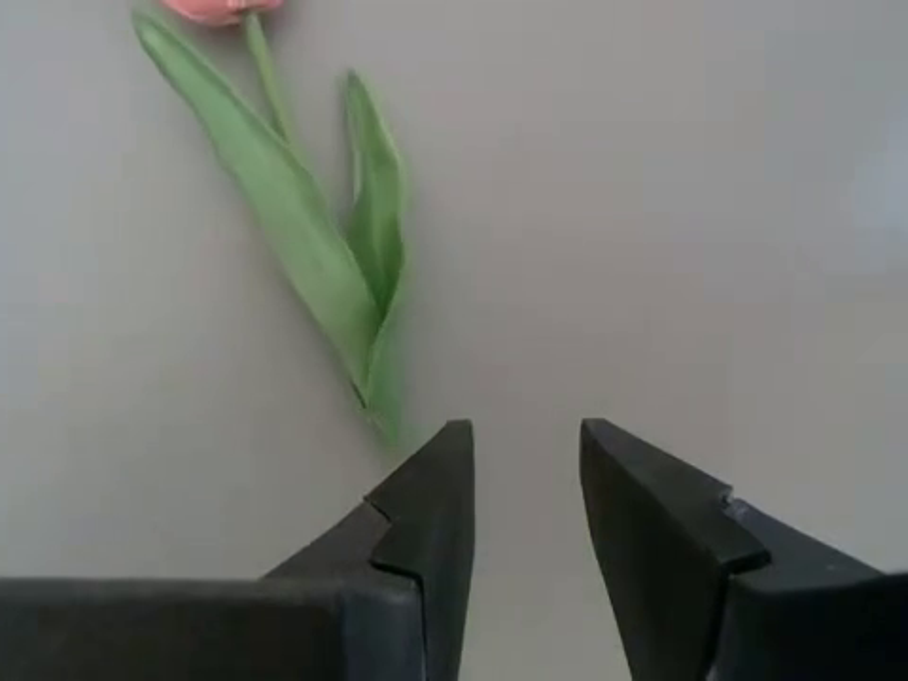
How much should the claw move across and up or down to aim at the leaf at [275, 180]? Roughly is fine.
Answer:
It needs 2 inches left and 2 inches up.
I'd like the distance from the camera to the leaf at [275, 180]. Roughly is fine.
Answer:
6 inches from the camera.
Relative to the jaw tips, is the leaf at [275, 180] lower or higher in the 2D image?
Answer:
In the 2D image, the leaf at [275, 180] appears higher than the jaw tips.
